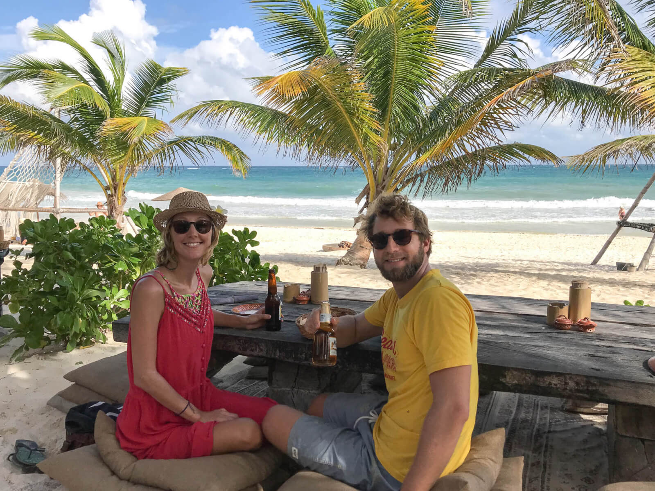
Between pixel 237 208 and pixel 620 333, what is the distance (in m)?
29.2

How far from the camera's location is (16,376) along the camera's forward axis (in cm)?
402

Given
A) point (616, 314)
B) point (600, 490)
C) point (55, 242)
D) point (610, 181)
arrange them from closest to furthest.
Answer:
point (600, 490) < point (616, 314) < point (55, 242) < point (610, 181)

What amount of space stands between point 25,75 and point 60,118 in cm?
147

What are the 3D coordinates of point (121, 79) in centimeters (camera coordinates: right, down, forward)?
(-400, -323, 983)

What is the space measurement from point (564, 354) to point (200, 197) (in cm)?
177

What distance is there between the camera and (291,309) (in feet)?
10.0

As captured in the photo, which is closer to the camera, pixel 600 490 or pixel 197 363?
pixel 600 490

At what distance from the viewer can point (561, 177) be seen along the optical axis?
40281 mm

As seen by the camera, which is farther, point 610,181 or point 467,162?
point 610,181

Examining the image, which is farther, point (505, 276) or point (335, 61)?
point (505, 276)

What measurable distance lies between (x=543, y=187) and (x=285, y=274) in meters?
31.5

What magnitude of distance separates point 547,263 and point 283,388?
33.2 feet

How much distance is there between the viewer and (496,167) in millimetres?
8523

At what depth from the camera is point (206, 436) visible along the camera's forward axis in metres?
2.17

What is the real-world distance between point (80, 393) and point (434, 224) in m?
19.2

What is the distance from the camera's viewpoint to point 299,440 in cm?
210

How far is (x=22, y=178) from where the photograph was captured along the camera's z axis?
1323 centimetres

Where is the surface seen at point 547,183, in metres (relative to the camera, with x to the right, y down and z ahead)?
(16.43, -4.65, 37.69)

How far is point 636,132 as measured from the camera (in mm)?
8414

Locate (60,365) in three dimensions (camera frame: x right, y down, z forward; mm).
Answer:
(-2236, 1011, 4238)

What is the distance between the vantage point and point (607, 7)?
705 centimetres

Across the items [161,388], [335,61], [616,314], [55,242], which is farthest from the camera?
[335,61]
